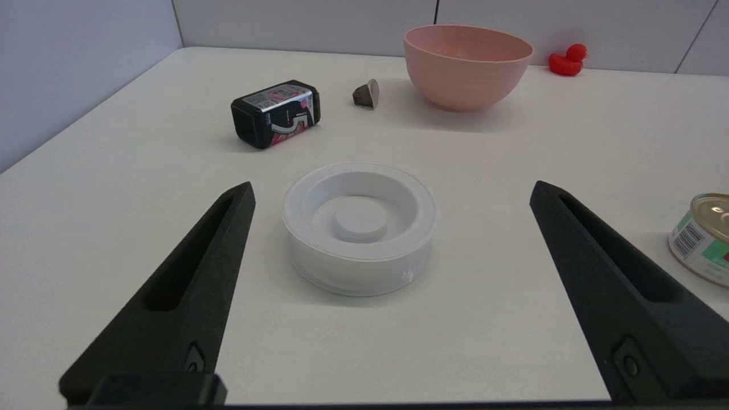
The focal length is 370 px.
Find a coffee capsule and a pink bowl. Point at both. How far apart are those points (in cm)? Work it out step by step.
Coffee capsule: pixel (367, 94), depth ≈ 43.4 cm
Pink bowl: pixel (466, 66), depth ≈ 37.1 cm
Difference in the image plane ≈ 10.2 cm
Depth difference = 43.4 - 37.1 = 6.3 cm
Straight-line distance = √(difference in the image plane² + depth difference²) = √(10.2² + 6.3²) = 12.0 cm
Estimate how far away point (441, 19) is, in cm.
56.0
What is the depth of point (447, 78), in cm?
38.8
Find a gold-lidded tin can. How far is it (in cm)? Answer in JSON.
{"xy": [702, 236], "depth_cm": 24.8}
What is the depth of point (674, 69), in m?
0.589
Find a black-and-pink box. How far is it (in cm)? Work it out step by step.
Location: (276, 113)
Edges: (235, 129), (319, 99)
Size in the image = √((319 - 235)² + (129 - 99)²) = 89 px
True size ≈ 9.0 cm
Depth = focal length × true size / size in the image = 370 × 9.0 / 89 = 37.4 cm
